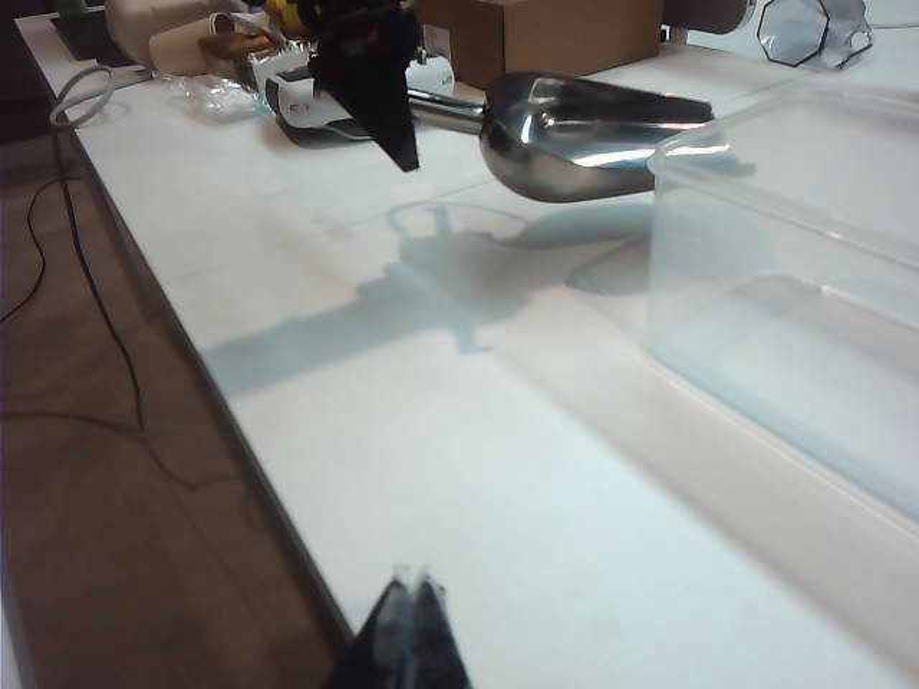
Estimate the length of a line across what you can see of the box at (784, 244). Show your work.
True size: about 16.6 cm
Endpoints: (784, 95), (784, 439)
Size in pixels = 439 - 95 = 344 px
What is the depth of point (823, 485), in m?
0.264
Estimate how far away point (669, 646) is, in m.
0.216
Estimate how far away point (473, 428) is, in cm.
30.5
